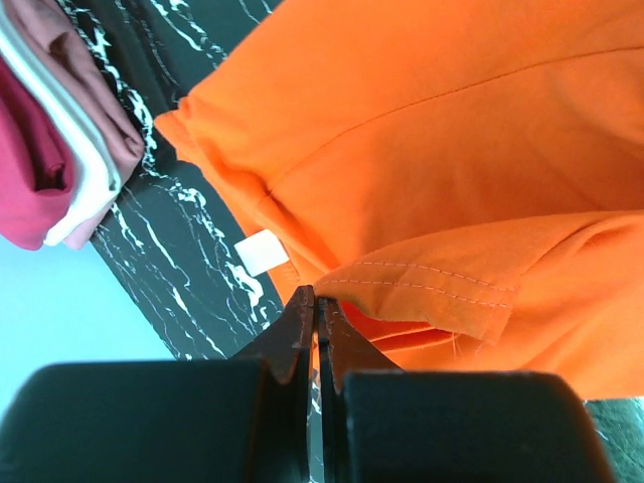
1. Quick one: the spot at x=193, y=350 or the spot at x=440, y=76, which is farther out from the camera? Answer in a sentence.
My answer is the spot at x=193, y=350.
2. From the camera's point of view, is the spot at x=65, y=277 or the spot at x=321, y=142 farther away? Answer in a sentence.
The spot at x=65, y=277 is the more distant one.
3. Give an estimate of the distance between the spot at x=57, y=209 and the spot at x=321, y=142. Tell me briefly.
22 centimeters or so.
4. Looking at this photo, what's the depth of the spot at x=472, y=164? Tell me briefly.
About 16 centimeters from the camera.
